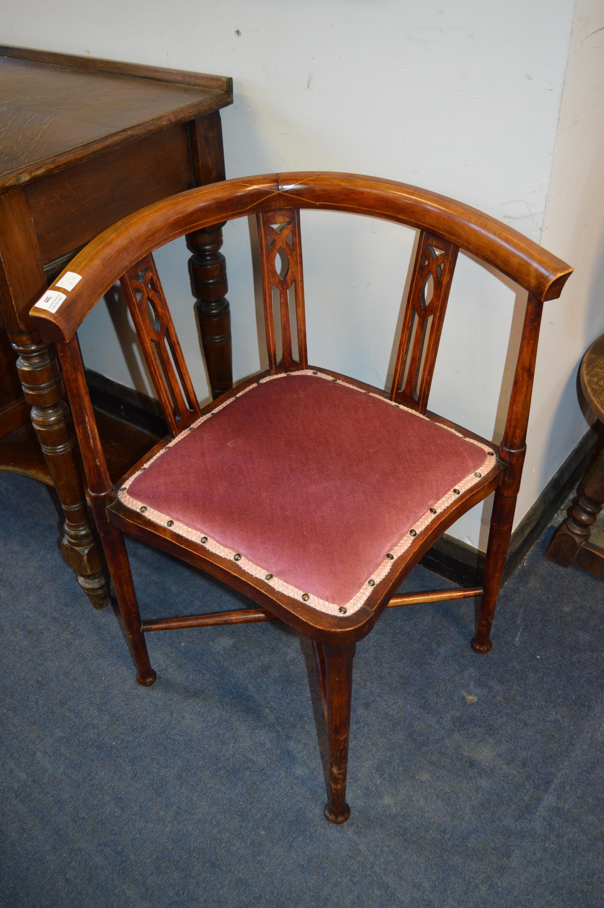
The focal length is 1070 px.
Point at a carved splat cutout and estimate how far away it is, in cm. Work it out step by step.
Pixel: (423, 321)
Edges: (407, 405), (438, 238)
Span in pixels = √((438 - 407)² + (405 - 238)²) = 170 px
Real span ≈ 24.7 cm
Distance = focal length · real span / span in pixels = 1070 · 24.7 / 170 = 155.5 cm
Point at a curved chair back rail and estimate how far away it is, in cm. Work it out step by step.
Pixel: (289, 197)
Edges: (71, 262), (569, 266)
Span in pixels = √((569 - 71)² + (266 - 262)²) = 498 px
Real span ≈ 67.2 cm
Distance = focal length · real span / span in pixels = 1070 · 67.2 / 498 = 144.4 cm
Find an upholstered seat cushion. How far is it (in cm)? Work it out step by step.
Pixel: (310, 484)
Edges: (122, 489), (495, 468)
Span in pixels = √((495 - 122)² + (489 - 468)²) = 374 px
Real span ≈ 51.2 cm
Distance = focal length · real span / span in pixels = 1070 · 51.2 / 374 = 146.5 cm
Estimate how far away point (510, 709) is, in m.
1.736
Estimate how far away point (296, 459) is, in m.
1.491
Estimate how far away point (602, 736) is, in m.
1.697
